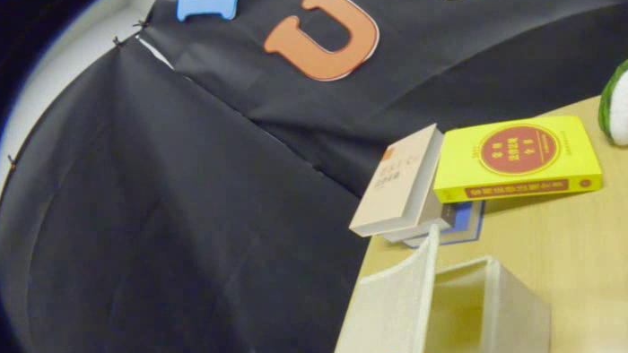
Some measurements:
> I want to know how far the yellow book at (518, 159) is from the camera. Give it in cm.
36.6 centimetres or so.
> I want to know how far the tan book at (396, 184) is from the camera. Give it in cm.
54.6 centimetres or so.
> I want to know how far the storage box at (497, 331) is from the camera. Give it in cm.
14.6 centimetres or so.
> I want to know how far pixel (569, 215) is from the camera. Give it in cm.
29.0 centimetres or so.
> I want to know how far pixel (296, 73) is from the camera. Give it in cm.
86.3 centimetres or so.
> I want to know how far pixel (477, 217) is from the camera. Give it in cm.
44.0 centimetres or so.
